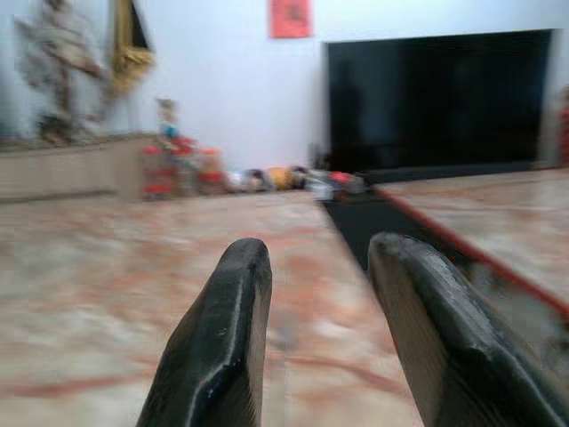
<question>So how far away from us is pixel (119, 357) in this picture?</question>
<answer>34.6 centimetres</answer>
<question>I'd like the distance from the camera to pixel (359, 284).</question>
<answer>45.7 centimetres</answer>
<question>How far back from the lens is pixel (76, 304)?</question>
<answer>45.3 centimetres</answer>
<question>From where this photo was taken, how far away is pixel (337, 245)?</question>
<answer>59.3 centimetres</answer>
<question>what depth is pixel (383, 406) at</question>
<answer>26.8 centimetres</answer>
<question>From this vantage point, how far off is pixel (124, 382)?</question>
<answer>31.1 centimetres</answer>
